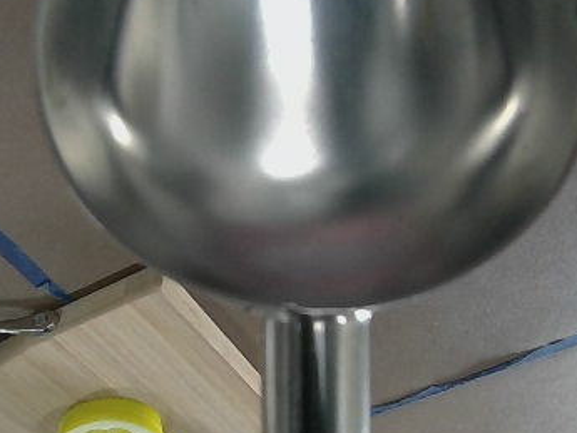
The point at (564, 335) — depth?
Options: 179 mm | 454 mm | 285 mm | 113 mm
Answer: 454 mm
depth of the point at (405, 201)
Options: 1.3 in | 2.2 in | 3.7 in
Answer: 3.7 in
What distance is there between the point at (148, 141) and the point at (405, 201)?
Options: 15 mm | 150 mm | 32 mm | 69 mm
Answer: 32 mm
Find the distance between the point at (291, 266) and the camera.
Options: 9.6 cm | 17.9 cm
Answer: 9.6 cm
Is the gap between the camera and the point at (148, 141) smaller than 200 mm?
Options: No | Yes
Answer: Yes
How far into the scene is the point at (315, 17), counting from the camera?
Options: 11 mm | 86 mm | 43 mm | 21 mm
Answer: 86 mm
